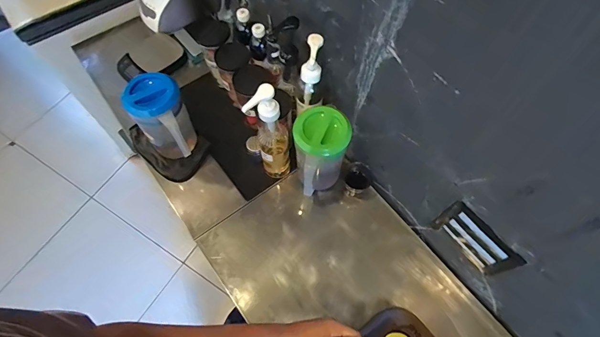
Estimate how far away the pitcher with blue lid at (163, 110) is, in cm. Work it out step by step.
Endpoints: (135, 76), (193, 150)
Actual span ≈ 23.9 cm
Apparent span = √((193 - 135)² + (150 - 76)²) = 94 px
Focal length ≈ 350 px
Distance = focal length · actual span / apparent span = 350 · 23.9 / 94 = 89.0 cm
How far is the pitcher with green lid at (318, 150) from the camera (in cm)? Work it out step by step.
Endpoints: (322, 105), (322, 191)
Actual span ≈ 20.7 cm
Apparent span = 191 - 105 = 86 px
Distance = focal length · actual span / apparent span = 350 · 20.7 / 86 = 84.2 cm
